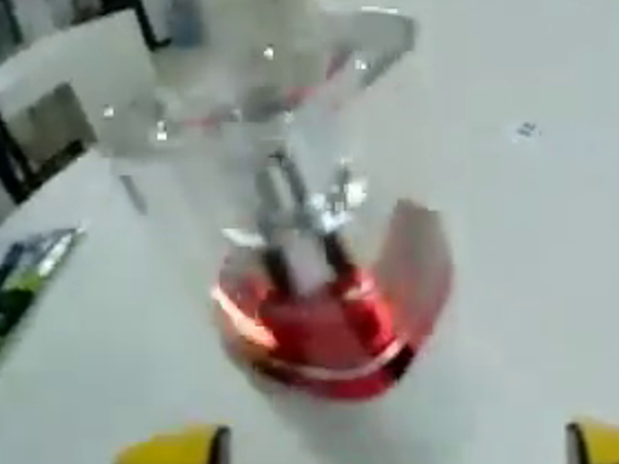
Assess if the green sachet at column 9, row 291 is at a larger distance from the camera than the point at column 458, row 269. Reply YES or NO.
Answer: YES.
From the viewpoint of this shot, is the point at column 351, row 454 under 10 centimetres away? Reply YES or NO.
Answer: NO.
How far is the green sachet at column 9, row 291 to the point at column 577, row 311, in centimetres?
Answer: 42.5 centimetres.
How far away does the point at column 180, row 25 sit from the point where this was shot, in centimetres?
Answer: 391.6 centimetres.
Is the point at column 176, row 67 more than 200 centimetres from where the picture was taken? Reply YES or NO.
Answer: YES.
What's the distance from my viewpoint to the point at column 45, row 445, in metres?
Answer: 0.223 metres.
